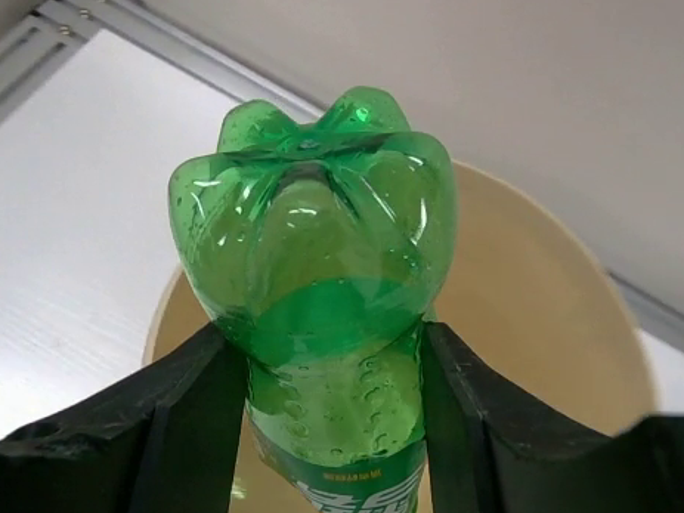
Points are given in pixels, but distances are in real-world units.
[request] Work out how far point (520, 166) is from point (559, 255). Don't use digits.
[reply] Twenty-seven centimetres
[request] Tell me the distance from the camera to point (557, 62). Don't use digits.
[reply] Forty-six centimetres
[request] What's the depth to point (172, 386)? Don't use digits.
[reply] Ten centimetres
[request] Of point (520, 166) and point (510, 293), which one is farther from the camera?
[reply] Point (520, 166)
[request] Give the 3D distance separating point (172, 386) and point (398, 14). Don't use digits.
[reply] Forty-six centimetres
[request] What's the depth of point (559, 255) in this frame? Don't use digits.
[reply] Thirty-one centimetres
[request] Would you say point (415, 362) sits under 32 centimetres away from the camera? Yes or no?
[reply] Yes
